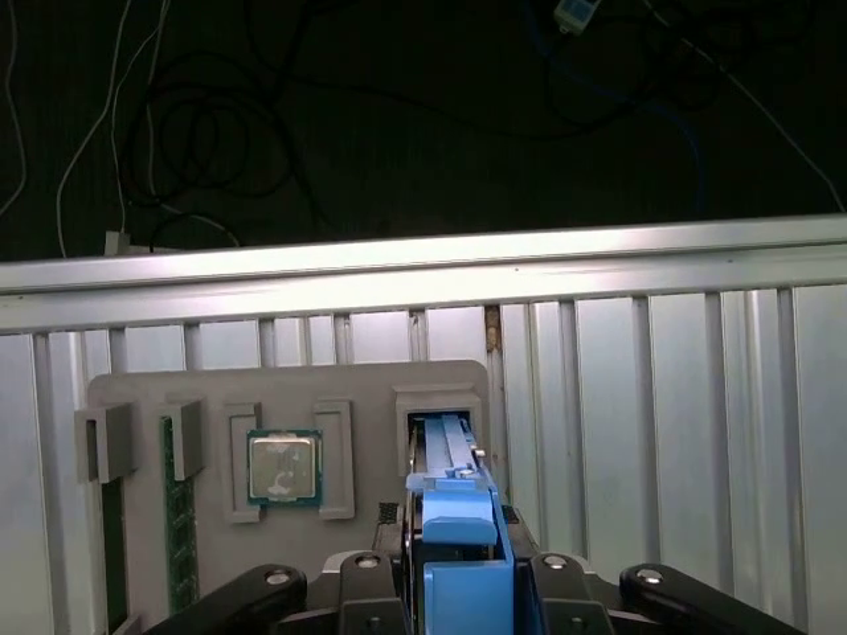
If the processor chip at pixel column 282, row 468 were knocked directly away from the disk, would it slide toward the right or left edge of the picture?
Left.
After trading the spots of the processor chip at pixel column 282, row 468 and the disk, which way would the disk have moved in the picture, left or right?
Left.
